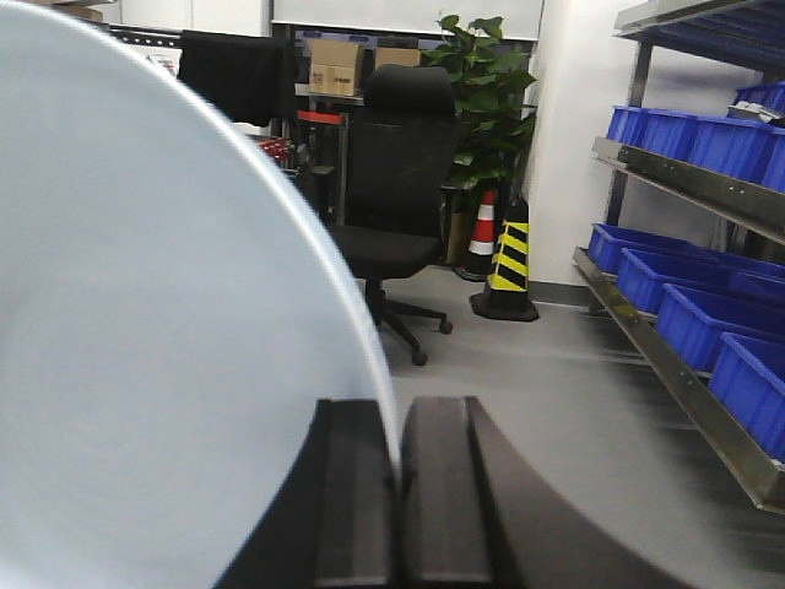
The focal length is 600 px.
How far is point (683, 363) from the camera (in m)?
1.73
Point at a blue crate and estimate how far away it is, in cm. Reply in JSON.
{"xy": [748, 379], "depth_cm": 140.5}
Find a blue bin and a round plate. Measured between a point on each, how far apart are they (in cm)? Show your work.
Blue bin: pixel (731, 147), depth ≈ 170.4 cm
Round plate: pixel (184, 313), depth ≈ 13.1 cm
Offset in the image plane ≈ 104.9 cm
Depth offset = 170.4 − 13.1 = 157.3 cm
Distance = √(offset in the image plane² + depth offset²) = √(104.9² + 157.3²) = 189.1 cm
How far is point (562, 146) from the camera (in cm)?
307.9
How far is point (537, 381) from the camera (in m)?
2.40
